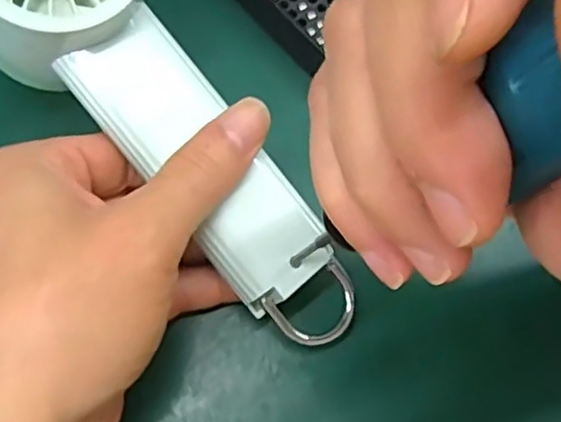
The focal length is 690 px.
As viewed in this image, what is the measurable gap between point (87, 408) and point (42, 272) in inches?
1.55

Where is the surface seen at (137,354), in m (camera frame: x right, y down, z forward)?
(-0.041, 0.041, 0.195)

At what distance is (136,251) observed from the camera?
19.6 cm

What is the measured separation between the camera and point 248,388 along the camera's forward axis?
26.2 cm

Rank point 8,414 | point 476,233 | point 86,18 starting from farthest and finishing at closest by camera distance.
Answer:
point 86,18
point 8,414
point 476,233

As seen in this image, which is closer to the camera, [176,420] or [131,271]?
[131,271]

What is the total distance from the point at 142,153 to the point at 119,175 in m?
0.01

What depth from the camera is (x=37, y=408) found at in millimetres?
180

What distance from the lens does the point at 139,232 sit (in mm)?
198

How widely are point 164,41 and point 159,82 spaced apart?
1.6cm

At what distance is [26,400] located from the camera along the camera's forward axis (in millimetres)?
179

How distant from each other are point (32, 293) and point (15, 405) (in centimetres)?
3.0

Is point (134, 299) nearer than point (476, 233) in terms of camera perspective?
No

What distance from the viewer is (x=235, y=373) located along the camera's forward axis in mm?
264

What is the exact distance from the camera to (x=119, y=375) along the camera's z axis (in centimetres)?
19.2

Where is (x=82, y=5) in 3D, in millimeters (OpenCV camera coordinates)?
(-67, -69, 228)

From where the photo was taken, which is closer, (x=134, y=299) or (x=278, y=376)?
(x=134, y=299)

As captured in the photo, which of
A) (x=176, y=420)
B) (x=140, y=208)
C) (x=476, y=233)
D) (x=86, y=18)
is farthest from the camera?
(x=176, y=420)

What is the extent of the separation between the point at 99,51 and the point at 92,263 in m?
0.09

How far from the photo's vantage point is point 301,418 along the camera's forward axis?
10.30 inches

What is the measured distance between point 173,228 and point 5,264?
0.05 m

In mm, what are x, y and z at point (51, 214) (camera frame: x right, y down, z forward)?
(-66, 1, 197)

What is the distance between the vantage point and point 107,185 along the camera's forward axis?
0.24 meters
